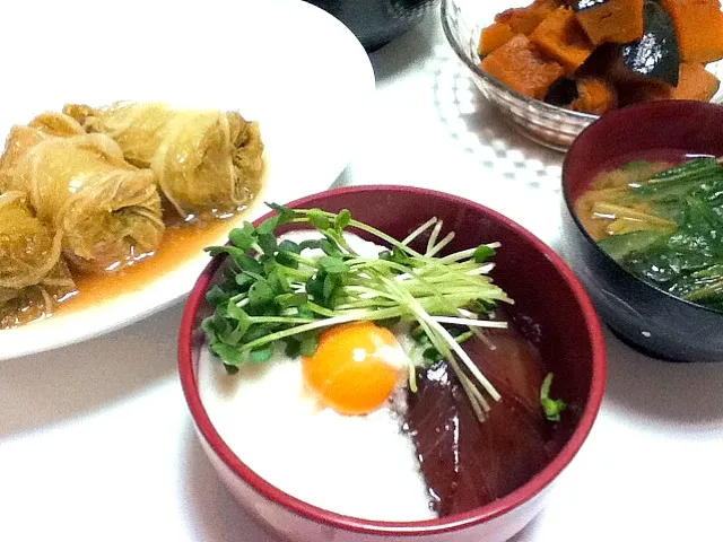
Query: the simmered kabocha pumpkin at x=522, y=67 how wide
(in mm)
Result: 31
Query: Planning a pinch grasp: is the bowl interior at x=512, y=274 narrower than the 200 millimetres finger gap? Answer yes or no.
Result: yes
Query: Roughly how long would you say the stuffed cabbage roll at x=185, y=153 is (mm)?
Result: 86
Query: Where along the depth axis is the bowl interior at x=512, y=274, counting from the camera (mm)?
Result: 398
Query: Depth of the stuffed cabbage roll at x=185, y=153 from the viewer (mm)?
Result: 461
